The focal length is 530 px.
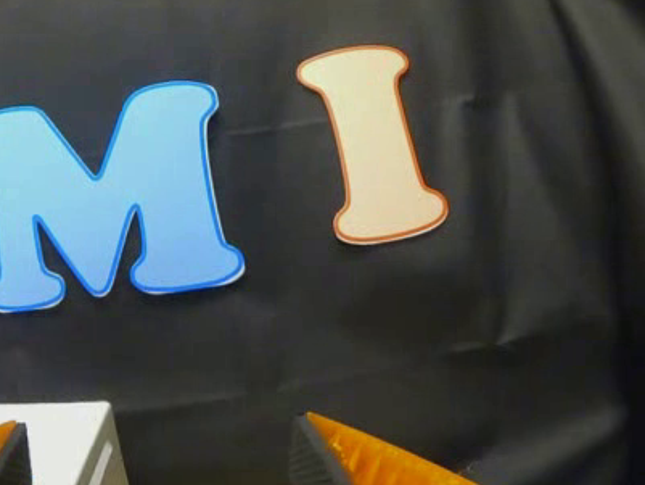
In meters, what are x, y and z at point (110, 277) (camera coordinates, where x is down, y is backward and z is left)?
(0.052, -0.594, 0.258)

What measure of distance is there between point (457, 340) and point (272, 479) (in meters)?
0.331

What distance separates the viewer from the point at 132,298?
60.0 centimetres

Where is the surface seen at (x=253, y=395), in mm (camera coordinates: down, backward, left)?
(225, -643, 80)

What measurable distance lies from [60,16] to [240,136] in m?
0.305

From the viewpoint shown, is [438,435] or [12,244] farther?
[438,435]

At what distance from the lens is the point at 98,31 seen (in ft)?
1.873

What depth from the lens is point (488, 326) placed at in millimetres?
710

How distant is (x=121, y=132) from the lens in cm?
59.0

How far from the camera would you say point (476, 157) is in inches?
27.76

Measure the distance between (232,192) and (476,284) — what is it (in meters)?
0.368

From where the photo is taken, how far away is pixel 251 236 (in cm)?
63.8

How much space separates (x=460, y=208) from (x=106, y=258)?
0.476 meters

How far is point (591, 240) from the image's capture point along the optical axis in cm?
71.9

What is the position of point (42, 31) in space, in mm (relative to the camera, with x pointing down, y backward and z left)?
(-317, -547, 347)

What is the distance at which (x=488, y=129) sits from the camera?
0.708 m

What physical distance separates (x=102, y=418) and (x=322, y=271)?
1.103 feet

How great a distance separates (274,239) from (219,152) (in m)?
0.141

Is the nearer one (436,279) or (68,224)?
(68,224)

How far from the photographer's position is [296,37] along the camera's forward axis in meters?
0.649

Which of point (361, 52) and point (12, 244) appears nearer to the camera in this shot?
point (12, 244)
